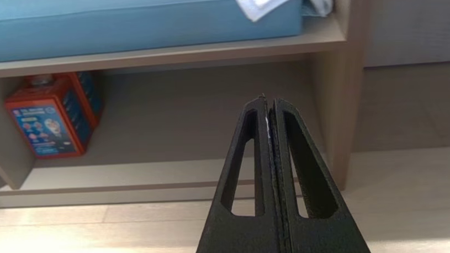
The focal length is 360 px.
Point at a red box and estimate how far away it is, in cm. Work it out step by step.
Location: (45, 110)
Opposite edges: (34, 86), (69, 155)
Apparent size = √((69 − 34)² + (155 − 86)²) = 77 px
Actual size ≈ 19.8 cm
Distance = focal length × actual size / apparent size = 360 × 19.8 / 77 = 92.6 cm
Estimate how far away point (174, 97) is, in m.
1.104
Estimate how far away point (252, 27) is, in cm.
62.1
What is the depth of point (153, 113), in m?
1.059
